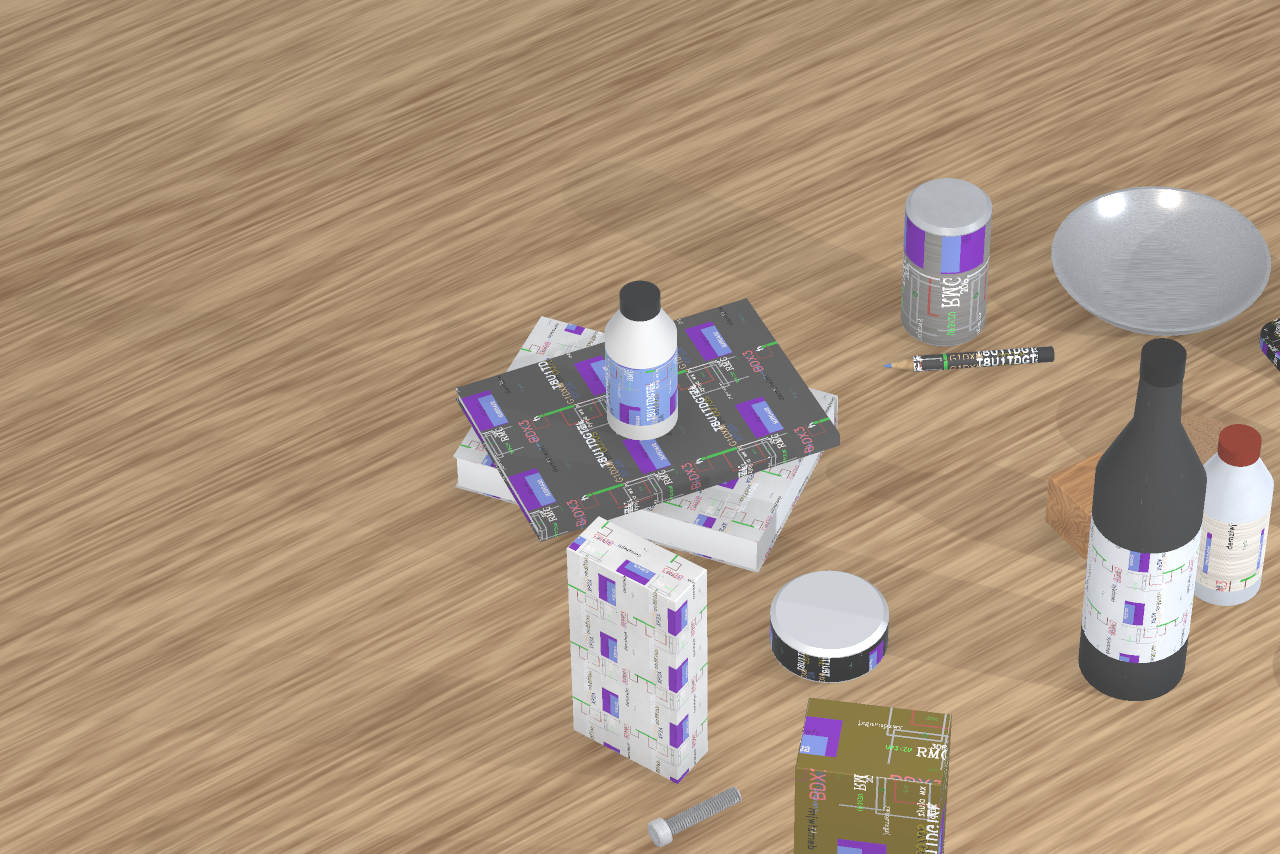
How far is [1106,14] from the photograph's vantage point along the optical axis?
3.36 metres

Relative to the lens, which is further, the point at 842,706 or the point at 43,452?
the point at 43,452

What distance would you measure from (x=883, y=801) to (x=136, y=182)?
990mm

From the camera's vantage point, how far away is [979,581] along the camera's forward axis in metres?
2.89

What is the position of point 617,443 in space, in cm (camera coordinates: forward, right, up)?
(293.1, -1.7, -1.2)

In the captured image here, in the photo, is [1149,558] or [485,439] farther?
[485,439]

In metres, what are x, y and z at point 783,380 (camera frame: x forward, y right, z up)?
(2.977, 0.108, 0.035)

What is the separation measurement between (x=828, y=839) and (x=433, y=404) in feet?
1.98

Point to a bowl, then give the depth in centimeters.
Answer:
(1161,260), 312.9 centimeters

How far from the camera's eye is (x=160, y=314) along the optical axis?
10.194ft

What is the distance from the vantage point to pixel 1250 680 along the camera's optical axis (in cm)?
281.2

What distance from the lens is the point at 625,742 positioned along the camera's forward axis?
2757 millimetres

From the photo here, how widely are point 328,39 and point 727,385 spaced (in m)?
0.58

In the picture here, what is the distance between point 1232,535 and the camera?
9.231ft

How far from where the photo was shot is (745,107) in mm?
3280

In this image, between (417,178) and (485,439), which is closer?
(485,439)

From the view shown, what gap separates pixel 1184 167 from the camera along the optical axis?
321.6 cm

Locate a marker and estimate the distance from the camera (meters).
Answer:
[976, 359], 3.041 meters

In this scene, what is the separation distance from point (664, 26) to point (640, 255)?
11.54 inches
